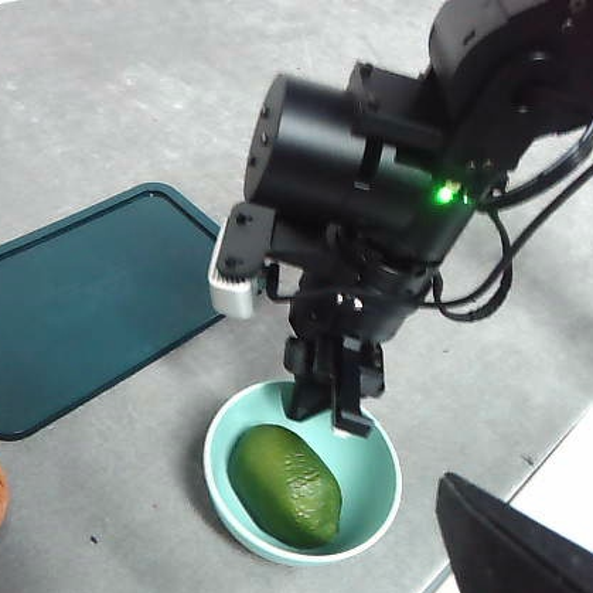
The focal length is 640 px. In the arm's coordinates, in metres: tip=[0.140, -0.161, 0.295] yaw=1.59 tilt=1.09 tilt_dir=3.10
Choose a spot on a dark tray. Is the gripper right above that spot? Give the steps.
Dark tray: pixel (37, 324)
Going straight down, the gripper lands: below the image
Gap right in the image ~ -0.107 m
Gap up in the image ~ 0.277 m
Image right, in the arm's axes = (cos(yaw), sin(yaw)) = (cos(1.59), sin(1.59)) = (-0.019, 1.000)
Image up, in the arm's axes = (-sin(yaw), cos(yaw)) = (-1.000, -0.019)
Move = gap right * image right + gap up * image up = -0.107 * (-0.019, 1.000) + 0.277 * (-1.000, -0.019) = (-0.275, -0.112) m
New position = tip + move = (0.140, -0.161) + (-0.275, -0.112) = (-0.135, -0.273) m
Distance to move = sqrt((-0.275)**2 + (-0.112)**2) = 0.297 m
Lined up (within 0.02 m)? 0.297 >= 0.02, so no
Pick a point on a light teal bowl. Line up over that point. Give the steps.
Light teal bowl: pixel (364, 466)
Going straight down, the gripper lands: below the image
Gap right in the image ~ 0.125 m
Gap up in the image ~ 0.157 m
Image right, in the arm's axes = (cos(yaw), sin(yaw)) = (cos(1.59), sin(1.59)) = (-0.019, 1.000)
Image up, in the arm's axes = (-sin(yaw), cos(yaw)) = (-1.000, -0.019)
Move = gap right * image right + gap up * image up = 0.125 * (-0.019, 1.000) + 0.157 * (-1.000, -0.019) = (-0.159, 0.122) m
New position = tip + move = (0.140, -0.161) + (-0.159, 0.122) = (-0.019, -0.039) m
Distance to move = sqrt((-0.159)**2 + 0.122**2) = 0.200 m
Already lined up (within 0.02 m)? 0.200 >= 0.02, so no
